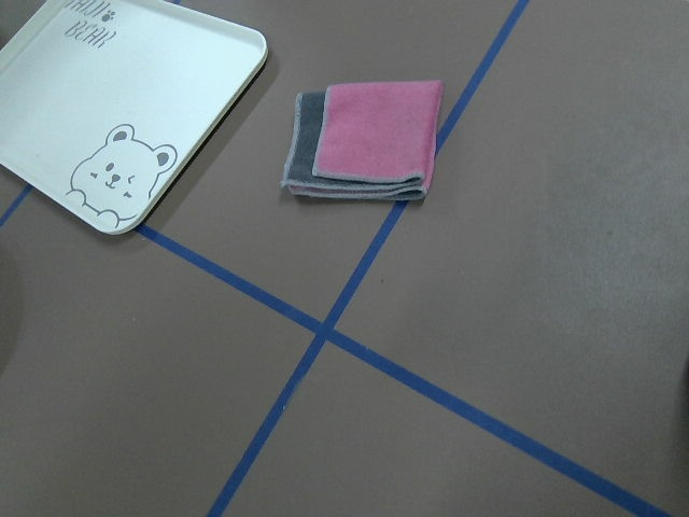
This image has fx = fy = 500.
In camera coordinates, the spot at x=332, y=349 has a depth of 38 cm.
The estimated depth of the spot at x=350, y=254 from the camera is 41 cm.
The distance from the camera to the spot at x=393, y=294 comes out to 39 cm.
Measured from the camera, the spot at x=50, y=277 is 49 cm away.
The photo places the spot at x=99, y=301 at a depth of 46 cm.
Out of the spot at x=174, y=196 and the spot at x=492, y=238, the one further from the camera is the spot at x=174, y=196.
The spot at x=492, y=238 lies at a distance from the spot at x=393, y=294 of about 9 cm.
